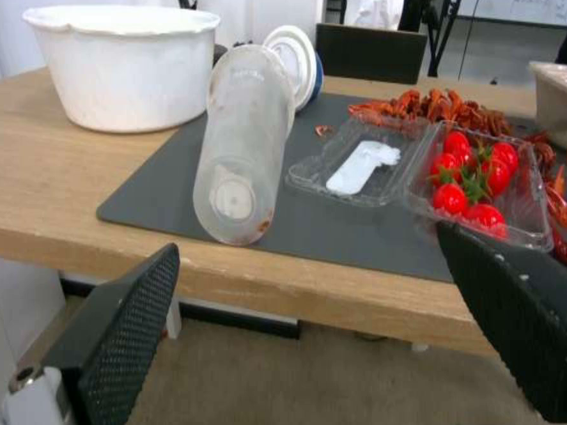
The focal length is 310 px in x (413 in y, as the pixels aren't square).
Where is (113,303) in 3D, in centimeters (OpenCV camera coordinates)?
(-4.5, 1.8, 8.1)

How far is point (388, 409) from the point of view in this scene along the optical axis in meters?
1.047

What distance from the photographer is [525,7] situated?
2.331 m

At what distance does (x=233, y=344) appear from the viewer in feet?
3.845

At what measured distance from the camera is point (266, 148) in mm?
232

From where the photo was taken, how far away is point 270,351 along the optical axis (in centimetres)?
116.8

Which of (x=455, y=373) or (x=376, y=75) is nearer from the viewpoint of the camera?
(x=376, y=75)

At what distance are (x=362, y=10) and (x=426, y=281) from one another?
0.616 meters

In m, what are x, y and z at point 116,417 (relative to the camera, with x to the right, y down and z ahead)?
(-0.042, 0.038, 0.077)

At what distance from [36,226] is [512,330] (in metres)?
0.306

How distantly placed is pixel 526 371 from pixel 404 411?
1.130 m

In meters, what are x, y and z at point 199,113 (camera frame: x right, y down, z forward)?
(-0.119, -0.105, 0.440)

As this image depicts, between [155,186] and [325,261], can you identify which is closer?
[325,261]

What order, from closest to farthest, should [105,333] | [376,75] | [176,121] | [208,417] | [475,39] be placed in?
[105,333]
[176,121]
[376,75]
[208,417]
[475,39]

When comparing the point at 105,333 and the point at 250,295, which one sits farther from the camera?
the point at 250,295

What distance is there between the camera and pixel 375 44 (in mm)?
679

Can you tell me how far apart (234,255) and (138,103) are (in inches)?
8.94

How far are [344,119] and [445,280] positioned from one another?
0.291m

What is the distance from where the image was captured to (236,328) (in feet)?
4.039

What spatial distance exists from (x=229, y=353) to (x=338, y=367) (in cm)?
40.2

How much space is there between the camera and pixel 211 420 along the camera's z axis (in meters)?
0.969

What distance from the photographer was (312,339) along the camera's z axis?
48.29 inches

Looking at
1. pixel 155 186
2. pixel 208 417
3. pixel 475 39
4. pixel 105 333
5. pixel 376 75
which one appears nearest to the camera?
pixel 105 333
